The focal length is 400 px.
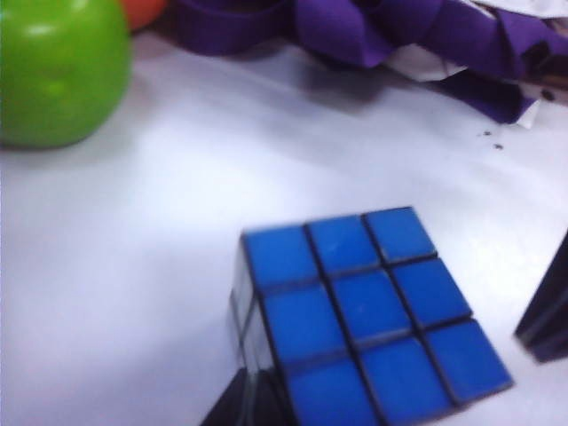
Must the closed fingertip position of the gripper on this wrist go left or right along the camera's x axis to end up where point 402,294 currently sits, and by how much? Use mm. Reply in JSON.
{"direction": "right", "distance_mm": 40}

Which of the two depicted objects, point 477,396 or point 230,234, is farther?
point 230,234

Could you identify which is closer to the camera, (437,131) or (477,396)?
(477,396)

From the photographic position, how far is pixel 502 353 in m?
0.173

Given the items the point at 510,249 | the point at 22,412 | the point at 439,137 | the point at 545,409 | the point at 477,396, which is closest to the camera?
the point at 477,396

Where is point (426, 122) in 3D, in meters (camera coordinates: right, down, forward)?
(0.086, -0.059, 0.258)

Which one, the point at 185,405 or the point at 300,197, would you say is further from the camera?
the point at 300,197

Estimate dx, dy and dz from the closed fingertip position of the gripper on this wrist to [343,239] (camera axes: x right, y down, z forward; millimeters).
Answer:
(24, -31, 23)

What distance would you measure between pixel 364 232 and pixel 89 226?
0.114 meters

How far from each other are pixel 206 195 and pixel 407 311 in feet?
0.367

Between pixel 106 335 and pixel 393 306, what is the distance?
10.0 cm

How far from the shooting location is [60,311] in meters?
0.144

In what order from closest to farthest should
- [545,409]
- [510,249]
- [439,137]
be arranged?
[545,409]
[510,249]
[439,137]

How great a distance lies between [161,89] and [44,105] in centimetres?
7.9

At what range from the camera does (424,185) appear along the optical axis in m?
0.224

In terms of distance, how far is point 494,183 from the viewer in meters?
0.237

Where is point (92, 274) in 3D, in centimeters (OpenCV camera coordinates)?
(-7.6, 2.3, 15.4)

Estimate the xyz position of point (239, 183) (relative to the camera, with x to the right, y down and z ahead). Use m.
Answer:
(-0.026, -0.015, 0.196)

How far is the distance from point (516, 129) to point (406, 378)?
237mm

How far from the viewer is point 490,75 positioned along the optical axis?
9.92 inches

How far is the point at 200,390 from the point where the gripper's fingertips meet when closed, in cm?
5.4

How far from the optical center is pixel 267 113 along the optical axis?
0.756 ft

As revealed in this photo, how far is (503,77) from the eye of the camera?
9.63 inches

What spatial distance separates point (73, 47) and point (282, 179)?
0.103 metres

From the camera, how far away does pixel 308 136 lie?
22.7 centimetres

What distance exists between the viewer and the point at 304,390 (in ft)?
0.298

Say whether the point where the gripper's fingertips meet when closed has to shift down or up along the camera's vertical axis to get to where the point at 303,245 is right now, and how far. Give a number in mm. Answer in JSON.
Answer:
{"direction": "up", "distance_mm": 29}
